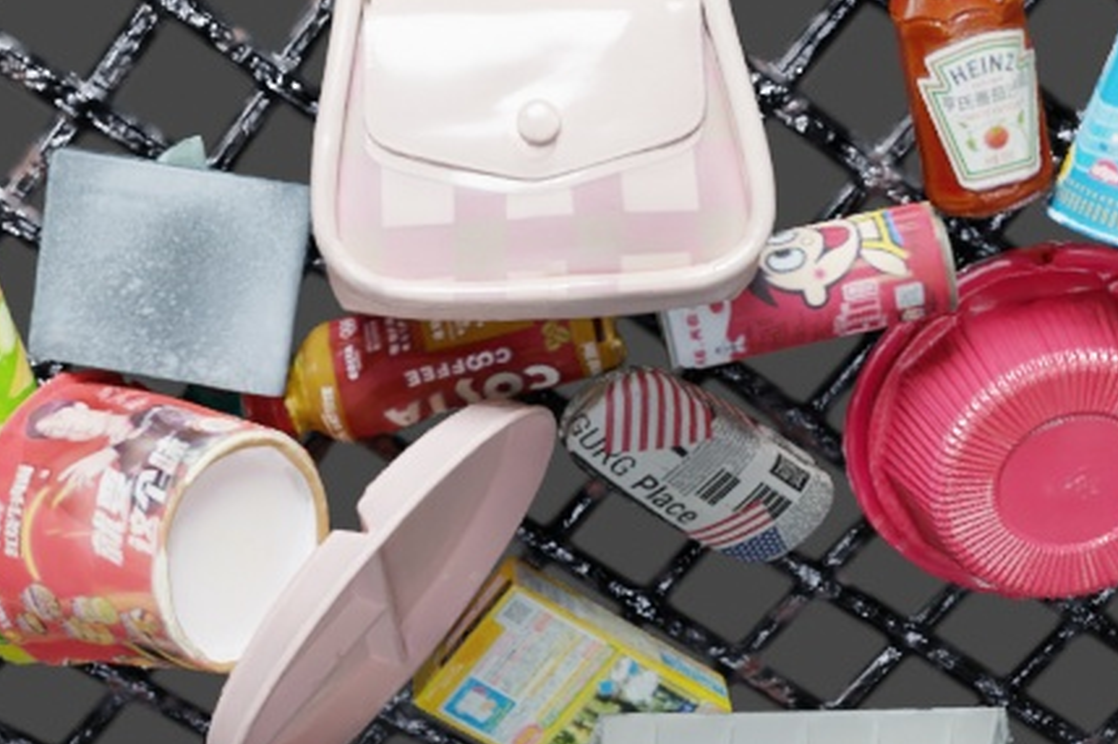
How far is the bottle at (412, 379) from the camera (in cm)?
110.3
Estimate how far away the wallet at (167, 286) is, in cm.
107.5
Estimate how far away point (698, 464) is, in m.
1.11
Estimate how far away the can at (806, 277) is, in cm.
109.8
